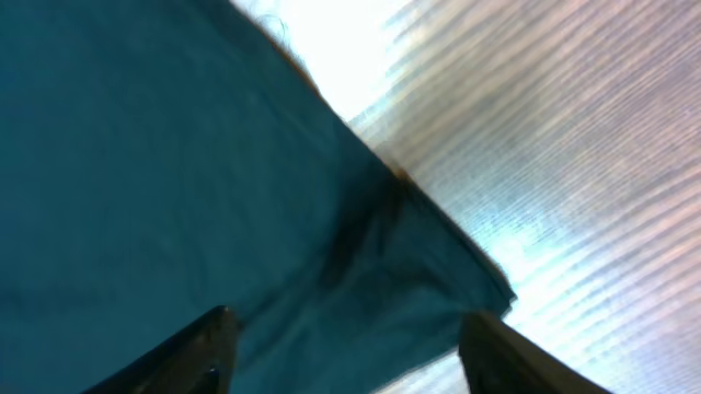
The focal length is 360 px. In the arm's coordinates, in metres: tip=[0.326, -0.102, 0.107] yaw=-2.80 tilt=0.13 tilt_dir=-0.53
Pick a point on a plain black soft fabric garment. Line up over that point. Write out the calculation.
Plain black soft fabric garment: pixel (198, 196)
Going straight down, the gripper lands at: (365, 191)
Offset right in the picture ≈ -0.101 m
Offset up in the picture ≈ -0.007 m
Picture right, in the arm's axes = (cos(yaw), sin(yaw)) = (cos(-2.80), sin(-2.80)) = (-0.942, -0.335)
Picture up, in the arm's axes = (-sin(yaw), cos(yaw)) = (0.335, -0.942)
Move = offset right × picture right + offset up × picture up = -0.101 × (-0.942, -0.335) + (-0.007) × (0.335, -0.942) = (0.093, 0.040) m
New position = tip + move = (0.326, -0.102) + (0.093, 0.040) = (0.419, -0.062) m
Length of the move = √(0.093² + 0.040²) = 0.101 m
Lined up to begin with (within 0.02 m)? 0.101 ≥ 0.02, so no
